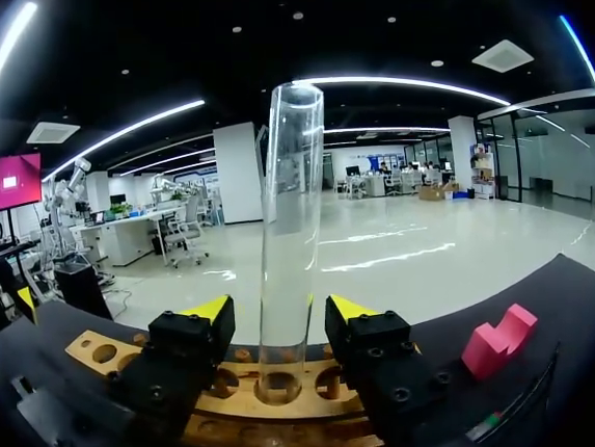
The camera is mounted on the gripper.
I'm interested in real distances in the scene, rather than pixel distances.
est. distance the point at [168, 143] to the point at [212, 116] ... 4.6 ft
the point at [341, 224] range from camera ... 12.3 ft
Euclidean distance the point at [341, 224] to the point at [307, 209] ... 12.3 ft
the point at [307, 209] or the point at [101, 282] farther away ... the point at [101, 282]
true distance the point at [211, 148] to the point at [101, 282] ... 12.7 ft
